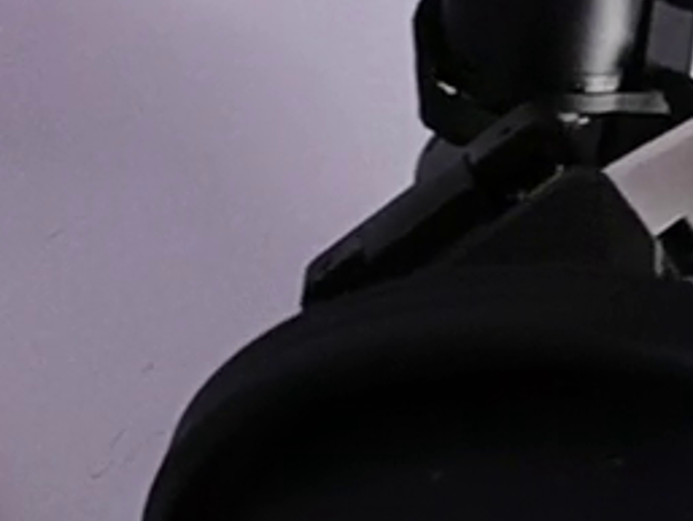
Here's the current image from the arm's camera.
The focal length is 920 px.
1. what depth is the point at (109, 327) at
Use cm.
Roughly 61.1 centimeters.
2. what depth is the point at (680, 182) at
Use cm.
Roughly 17.5 centimeters.
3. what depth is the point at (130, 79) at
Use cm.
Roughly 59.6 centimeters.
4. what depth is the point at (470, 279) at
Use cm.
Roughly 7.4 centimeters.
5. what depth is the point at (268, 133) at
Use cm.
Roughly 60.1 centimeters.
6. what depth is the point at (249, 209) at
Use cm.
Roughly 60.5 centimeters.
